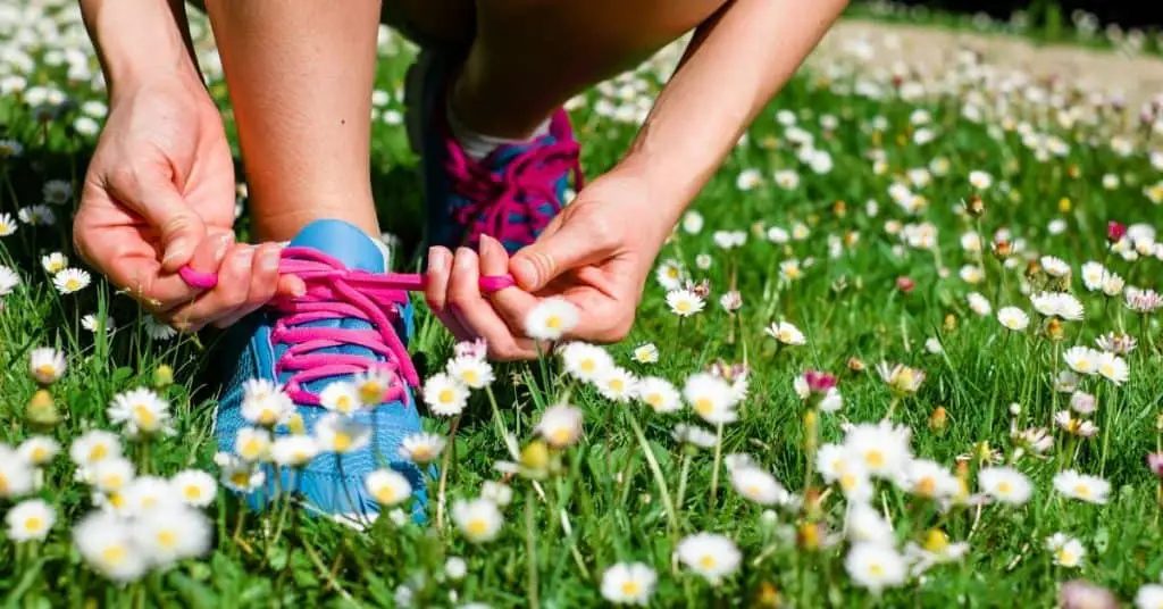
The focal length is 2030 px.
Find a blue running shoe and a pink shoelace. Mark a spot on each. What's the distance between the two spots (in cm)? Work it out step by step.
Blue running shoe: at (327, 356), depth ≈ 100.4 cm
Pink shoelace: at (339, 306), depth ≈ 101.9 cm
Difference across the image ≈ 2.5 cm
Depth difference = 101.9 − 100.4 = 1.5 cm
Distance = √(difference across the image² + depth difference²) = √(2.5² + 1.5²) = 2.9 cm
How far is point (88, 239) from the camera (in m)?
0.998
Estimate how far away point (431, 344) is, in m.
1.124
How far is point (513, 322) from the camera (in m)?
0.979
